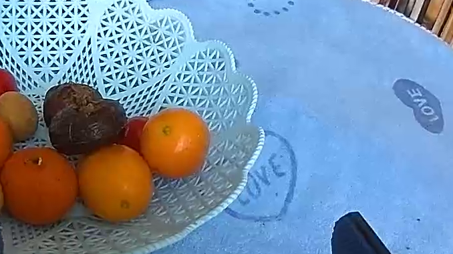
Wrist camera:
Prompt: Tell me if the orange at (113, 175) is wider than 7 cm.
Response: No

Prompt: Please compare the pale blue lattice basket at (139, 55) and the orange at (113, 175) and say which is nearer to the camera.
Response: The orange

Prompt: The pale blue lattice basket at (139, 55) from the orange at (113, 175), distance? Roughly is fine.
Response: Approx. 12 cm

